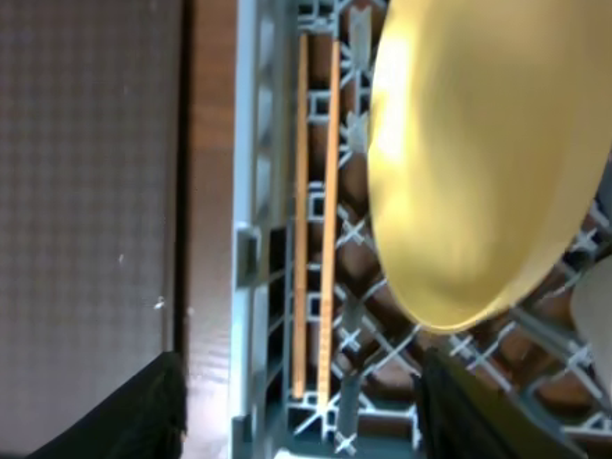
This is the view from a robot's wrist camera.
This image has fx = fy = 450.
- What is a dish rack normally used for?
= holding dishes while they dry
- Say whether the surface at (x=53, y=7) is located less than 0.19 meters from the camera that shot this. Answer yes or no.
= No
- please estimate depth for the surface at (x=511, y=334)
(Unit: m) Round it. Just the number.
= 0.30
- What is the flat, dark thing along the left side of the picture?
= a dark mat with a grid texture
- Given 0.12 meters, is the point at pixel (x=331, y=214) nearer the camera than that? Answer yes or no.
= No
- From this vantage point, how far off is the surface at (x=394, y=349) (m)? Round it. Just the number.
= 0.29
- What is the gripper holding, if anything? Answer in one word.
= nothing
